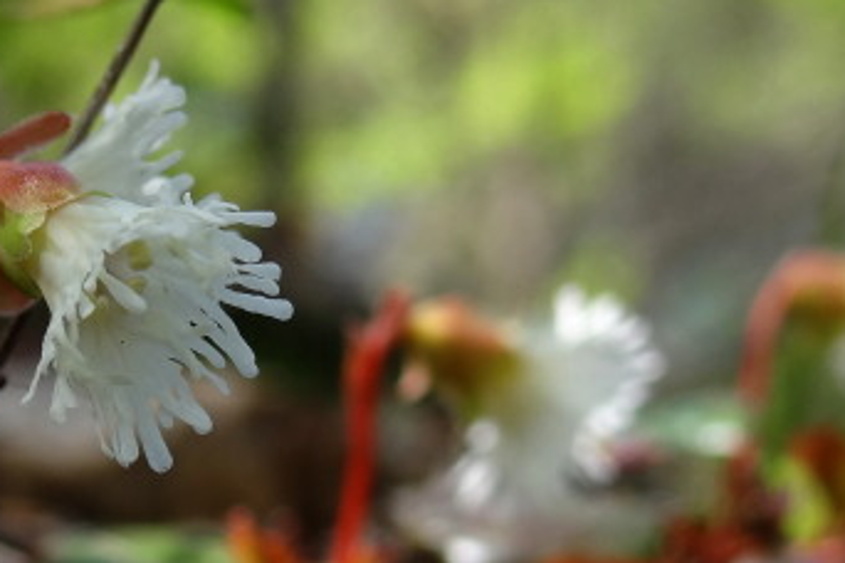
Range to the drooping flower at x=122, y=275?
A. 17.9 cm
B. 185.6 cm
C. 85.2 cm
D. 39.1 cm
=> A
